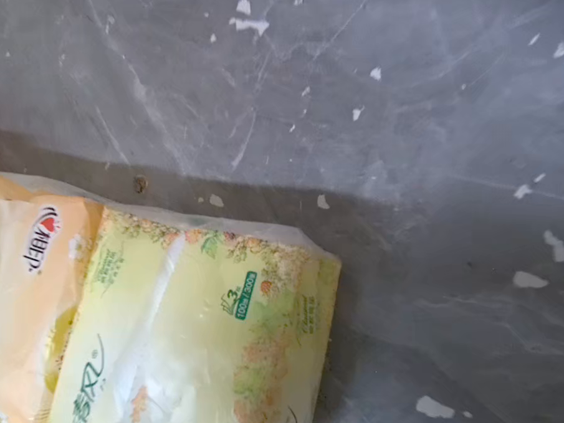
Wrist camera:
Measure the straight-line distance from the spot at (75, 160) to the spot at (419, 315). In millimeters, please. Approximately 208 mm.
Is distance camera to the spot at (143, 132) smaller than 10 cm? No.
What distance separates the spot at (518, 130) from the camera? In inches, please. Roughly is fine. Approximately 6 in.
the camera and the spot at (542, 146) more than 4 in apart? Yes.
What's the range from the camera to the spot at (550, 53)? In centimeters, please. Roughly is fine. Approximately 17 cm.
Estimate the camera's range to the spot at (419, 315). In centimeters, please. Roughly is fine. Approximately 16 cm.
